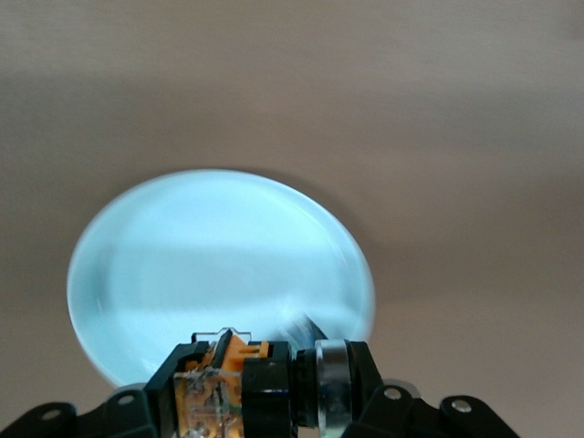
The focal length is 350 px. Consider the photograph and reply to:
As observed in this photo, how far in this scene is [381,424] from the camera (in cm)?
9.2

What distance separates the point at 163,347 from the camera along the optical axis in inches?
9.55

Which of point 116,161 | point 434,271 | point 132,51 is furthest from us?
point 434,271

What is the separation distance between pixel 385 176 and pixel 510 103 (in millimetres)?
81

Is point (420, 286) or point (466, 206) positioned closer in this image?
point (466, 206)

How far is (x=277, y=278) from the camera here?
9.04 inches

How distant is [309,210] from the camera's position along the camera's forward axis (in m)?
0.207

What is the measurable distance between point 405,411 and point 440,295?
0.528 feet

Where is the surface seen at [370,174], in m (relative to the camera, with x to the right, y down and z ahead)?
(0.045, -0.028, 0.210)

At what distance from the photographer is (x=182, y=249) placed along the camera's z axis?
21.7 centimetres

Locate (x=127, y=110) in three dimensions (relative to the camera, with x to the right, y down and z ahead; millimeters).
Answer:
(-88, -59, 185)

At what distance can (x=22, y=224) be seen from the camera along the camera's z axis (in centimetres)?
20.5

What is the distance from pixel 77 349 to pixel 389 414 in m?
0.228

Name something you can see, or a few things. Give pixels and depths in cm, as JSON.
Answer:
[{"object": "orange switch", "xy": [239, 391], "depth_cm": 12.4}, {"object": "blue plate", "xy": [219, 245], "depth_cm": 21.8}]

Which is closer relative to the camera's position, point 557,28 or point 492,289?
point 557,28

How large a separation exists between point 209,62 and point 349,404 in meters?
0.169

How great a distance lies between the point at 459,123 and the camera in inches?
7.94

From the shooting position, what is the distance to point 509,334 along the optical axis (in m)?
0.268
